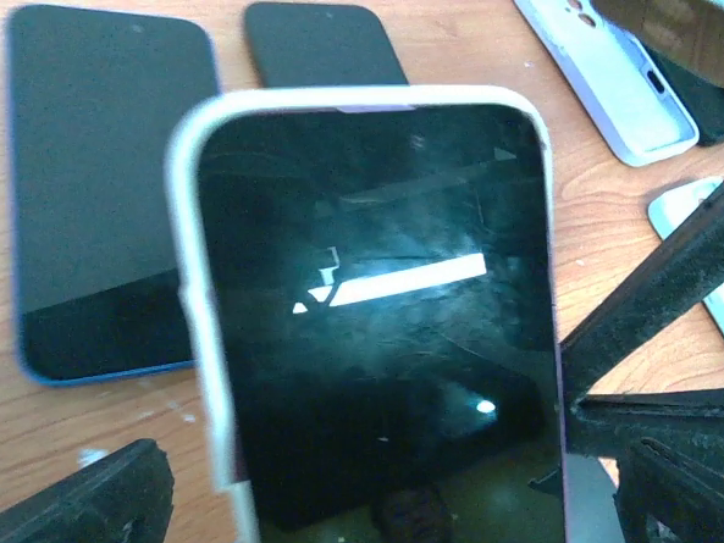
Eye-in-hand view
left or right of the gripper, the black case at 717,109?
right
Report the distance the black case at 717,109 lies ahead of the fingertips along the gripper's heading.
12.0 in
Should the gripper go up or down in the onboard camera view so it's aimed squarely at the black case at 717,109?
up
